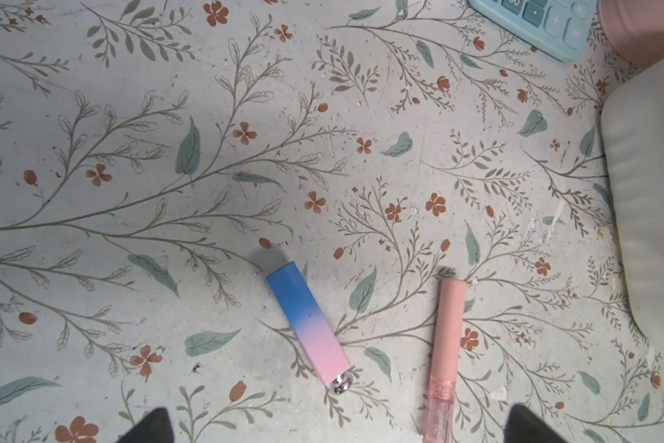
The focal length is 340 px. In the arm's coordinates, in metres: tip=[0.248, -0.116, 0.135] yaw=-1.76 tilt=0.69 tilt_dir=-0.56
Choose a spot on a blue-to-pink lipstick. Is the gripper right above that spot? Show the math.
Blue-to-pink lipstick: pixel (308, 328)
Where the gripper would land: (280, 352)
Gap right in the image ≈ 0.013 m
Gap up in the image ≈ 0.015 m
Image right, in the arm's axes = (cos(yaw), sin(yaw)) = (cos(-1.76), sin(-1.76)) = (-0.188, -0.982)
Image up, in the arm's axes = (-sin(yaw), cos(yaw)) = (0.982, -0.188)
Move = gap right * image right + gap up * image up = 0.013 * (-0.188, -0.982) + 0.015 * (0.982, -0.188) = (0.012, -0.016) m
New position = tip + move = (0.248, -0.116) + (0.012, -0.016) = (0.260, -0.132) m
Length of the move = sqrt(0.012^2 + (-0.016)^2) = 0.02000 m
Lined up (within 0.02 m)? 0.02000 >= 0.02, so no
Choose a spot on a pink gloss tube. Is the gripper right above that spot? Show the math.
Pink gloss tube: pixel (443, 360)
Where the gripper would land: (280, 352)
Gap right in the image ≈ 0.108 m
Gap up in the image ≈ -0.008 m
Image right, in the arm's axes = (cos(yaw), sin(yaw)) = (cos(-1.76), sin(-1.76)) = (-0.188, -0.982)
Image up, in the arm's axes = (-sin(yaw), cos(yaw)) = (0.982, -0.188)
Move = gap right * image right + gap up * image up = 0.108 * (-0.188, -0.982) + (-0.008) * (0.982, -0.188) = (-0.028, -0.105) m
New position = tip + move = (0.248, -0.116) + (-0.028, -0.105) = (0.220, -0.221) m
Length of the move = sqrt((-0.028)^2 + (-0.105)^2) = 0.109 m
Lined up (within 0.02 m)? 0.109 >= 0.02, so no
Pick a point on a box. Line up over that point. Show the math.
Box: pixel (656, 223)
Where the gripper would land: (280, 352)
Gap right in the image ≈ 0.266 m
Gap up in the image ≈ 0.080 m
Image right, in the arm's axes = (cos(yaw), sin(yaw)) = (cos(-1.76), sin(-1.76)) = (-0.188, -0.982)
Image up, in the arm's axes = (-sin(yaw), cos(yaw)) = (0.982, -0.188)
Move = gap right * image right + gap up * image up = 0.266 * (-0.188, -0.982) + 0.080 * (0.982, -0.188) = (0.029, -0.276) m
New position = tip + move = (0.248, -0.116) + (0.029, -0.276) = (0.277, -0.392) m
Length of the move = sqrt(0.029^2 + (-0.276)^2) = 0.278 m
Already lined up (within 0.02 m)? 0.278 >= 0.02, so no
